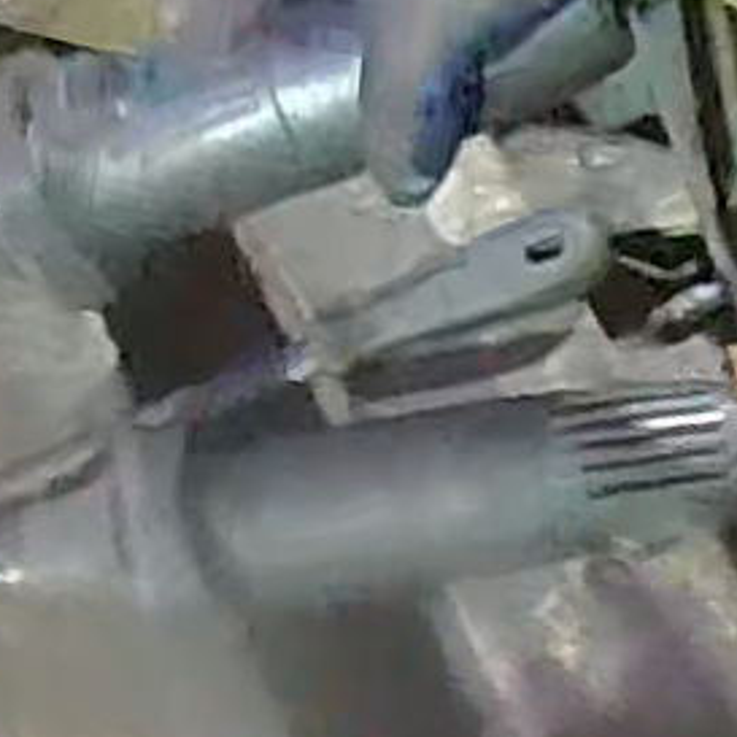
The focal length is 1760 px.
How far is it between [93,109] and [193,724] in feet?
0.673

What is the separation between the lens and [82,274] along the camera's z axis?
1.787ft

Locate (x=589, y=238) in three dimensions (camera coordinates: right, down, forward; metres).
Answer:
(0.077, -0.045, 0.609)

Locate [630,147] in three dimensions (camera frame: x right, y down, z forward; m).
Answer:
(0.109, -0.092, 0.723)

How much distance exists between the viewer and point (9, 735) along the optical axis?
59.9 centimetres

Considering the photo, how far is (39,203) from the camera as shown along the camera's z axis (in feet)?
1.707

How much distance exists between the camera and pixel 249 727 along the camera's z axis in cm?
58.4

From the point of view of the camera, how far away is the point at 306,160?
1.723 feet

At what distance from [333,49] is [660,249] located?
25.5cm

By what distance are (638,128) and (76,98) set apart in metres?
0.281

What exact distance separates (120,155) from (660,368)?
0.983 feet

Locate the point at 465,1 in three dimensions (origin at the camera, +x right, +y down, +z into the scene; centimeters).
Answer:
(2.6, -9.8, 46.6)

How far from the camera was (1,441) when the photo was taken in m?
0.626

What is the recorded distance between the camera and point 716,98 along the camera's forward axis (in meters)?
0.734

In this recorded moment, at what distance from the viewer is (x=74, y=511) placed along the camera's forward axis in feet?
1.837

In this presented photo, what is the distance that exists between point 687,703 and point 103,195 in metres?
0.241

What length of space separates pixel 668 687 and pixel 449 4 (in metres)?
0.233

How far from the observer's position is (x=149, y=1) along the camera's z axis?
0.695 meters
